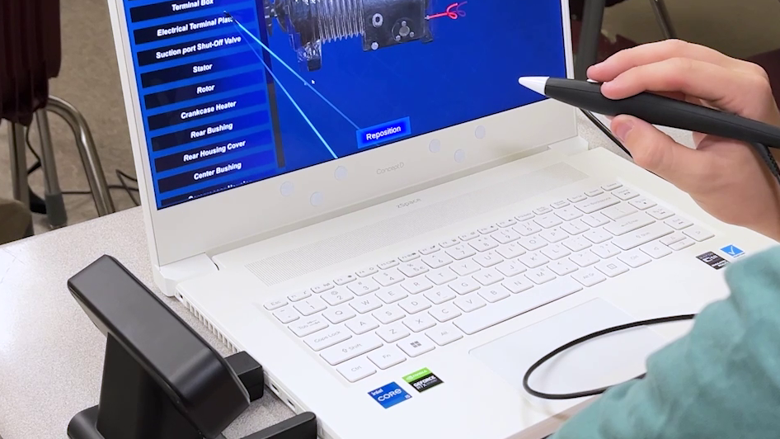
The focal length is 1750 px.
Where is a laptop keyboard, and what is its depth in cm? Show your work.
Location: (481, 279)
Edges: (298, 336), (697, 222)
Size in pixels = sqrt((697 - 298)^2 + (336 - 222)^2) = 415 px
Real size: about 25.6 cm
Distance from the camera = focal length * real size / size in pixels = 1750 * 25.6 / 415 = 108.0 cm
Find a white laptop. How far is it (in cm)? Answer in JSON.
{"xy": [389, 143], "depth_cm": 115.4}
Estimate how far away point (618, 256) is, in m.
1.12
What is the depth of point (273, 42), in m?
1.08
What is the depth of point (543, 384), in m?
0.99
